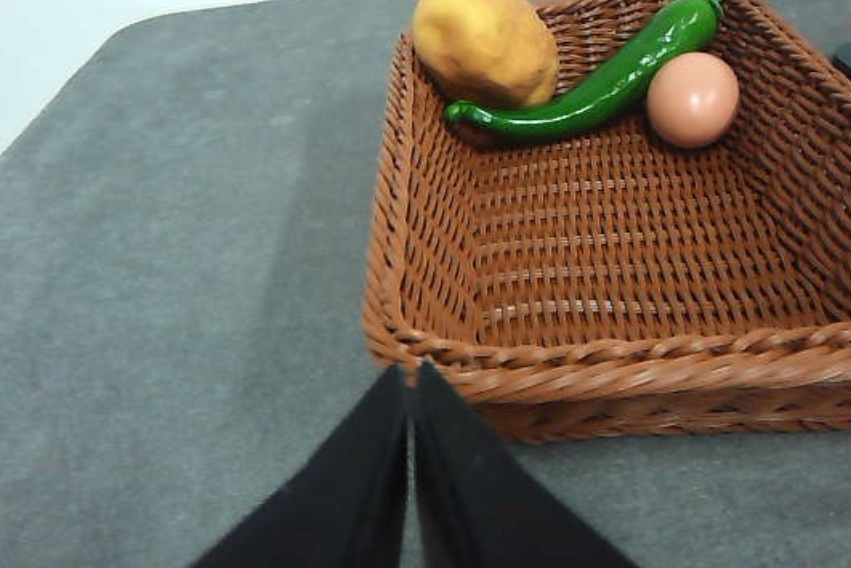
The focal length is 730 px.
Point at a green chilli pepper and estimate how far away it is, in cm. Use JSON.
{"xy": [681, 28], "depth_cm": 38.4}
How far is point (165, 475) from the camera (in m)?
0.26
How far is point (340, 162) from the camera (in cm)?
42.6
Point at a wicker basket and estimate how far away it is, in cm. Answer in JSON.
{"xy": [611, 281], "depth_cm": 29.8}
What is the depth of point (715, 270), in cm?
29.6
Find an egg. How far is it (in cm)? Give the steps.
Pixel: (693, 97)
Edge pixels: (692, 53), (692, 146)
Size in the image = 146 − 53 = 93 px
True size ≈ 4.8 cm
Depth = focal length × true size / size in the image = 730 × 4.8 / 93 = 37.7 cm
